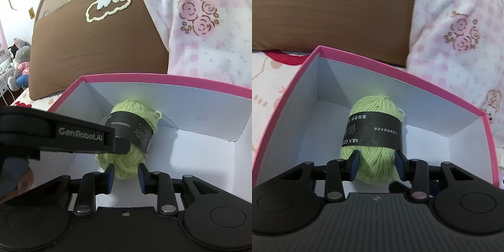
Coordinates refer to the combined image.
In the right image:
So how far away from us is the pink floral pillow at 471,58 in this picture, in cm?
around 20.4 centimetres
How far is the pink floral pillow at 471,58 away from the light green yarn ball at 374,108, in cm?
around 20.6 centimetres
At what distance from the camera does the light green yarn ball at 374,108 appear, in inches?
around 7.0 inches
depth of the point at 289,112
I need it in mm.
around 121 millimetres
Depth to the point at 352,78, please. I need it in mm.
around 181 millimetres
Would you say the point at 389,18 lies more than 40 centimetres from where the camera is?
no
